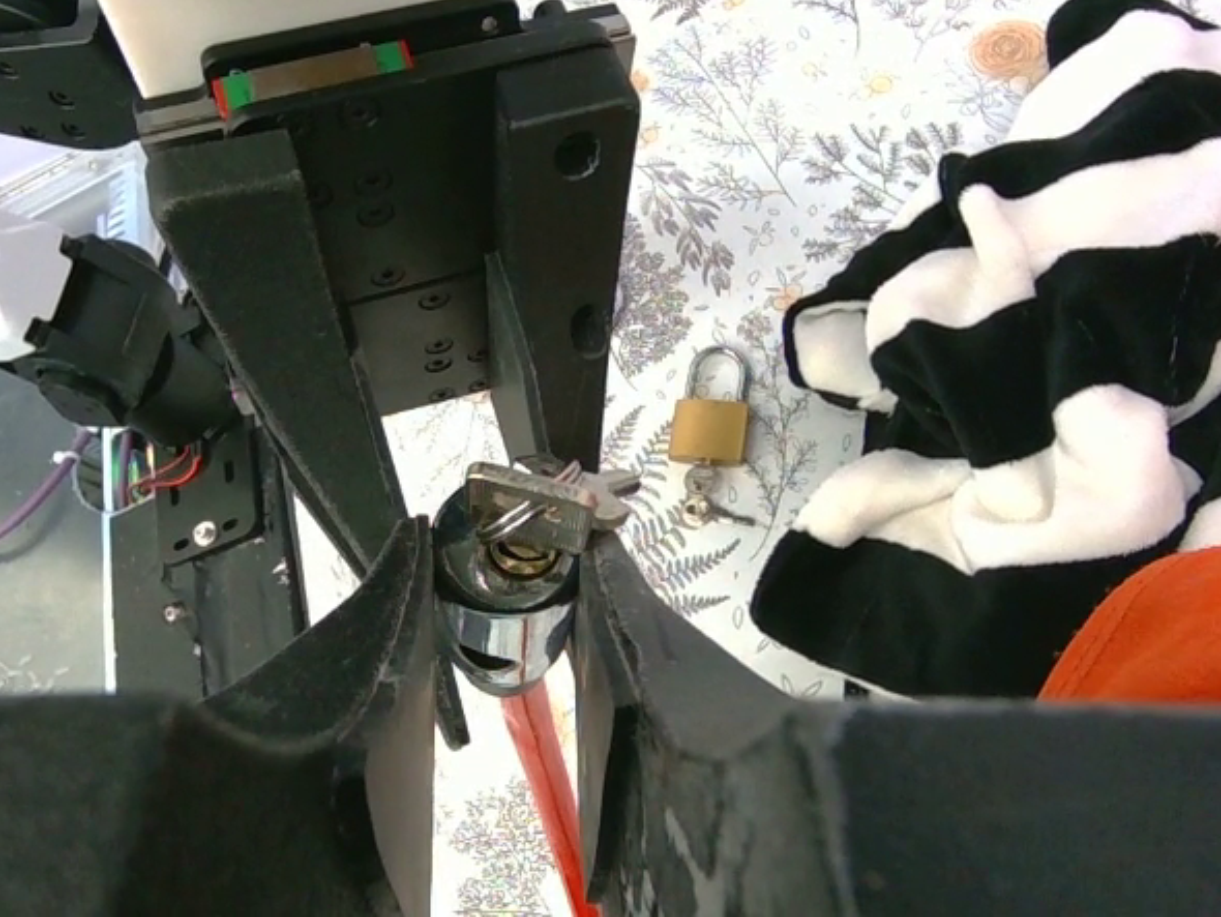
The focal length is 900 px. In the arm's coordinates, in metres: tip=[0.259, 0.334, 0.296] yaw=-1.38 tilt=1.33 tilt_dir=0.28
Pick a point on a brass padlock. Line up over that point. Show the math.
Brass padlock: pixel (706, 441)
Where the gripper would land: (512, 540)
Offset right in the image ~ -0.001 m
Offset up in the image ~ 0.135 m
Image right, in the arm's axes = (cos(yaw), sin(yaw)) = (cos(-1.38), sin(-1.38)) = (0.190, -0.982)
Image up, in the arm's axes = (-sin(yaw), cos(yaw)) = (0.982, 0.190)
Move = offset right * image right + offset up * image up = -0.001 * (0.190, -0.982) + 0.135 * (0.982, 0.190) = (0.132, 0.027) m
New position = tip + move = (0.259, 0.334) + (0.132, 0.027) = (0.391, 0.361) m
Distance to move = sqrt(0.132**2 + 0.027**2) = 0.135 m
Lined up already (within 0.02 m)? 0.135 >= 0.02, so no
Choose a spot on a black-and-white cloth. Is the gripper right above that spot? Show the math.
Black-and-white cloth: pixel (1097, 336)
Where the gripper would land: (512, 540)
Offset right in the image ~ 0.147 m
Offset up in the image ~ 0.113 m
Image right, in the arm's axes = (cos(yaw), sin(yaw)) = (cos(-1.38), sin(-1.38)) = (0.190, -0.982)
Image up, in the arm's axes = (-sin(yaw), cos(yaw)) = (0.982, 0.190)
Move = offset right * image right + offset up * image up = 0.147 * (0.190, -0.982) + 0.113 * (0.982, 0.190) = (0.139, -0.123) m
New position = tip + move = (0.259, 0.334) + (0.139, -0.123) = (0.398, 0.211) m
Distance to move = sqrt(0.139**2 + (-0.123)**2) = 0.186 m
Lined up (within 0.02 m)? 0.186 >= 0.02, so no
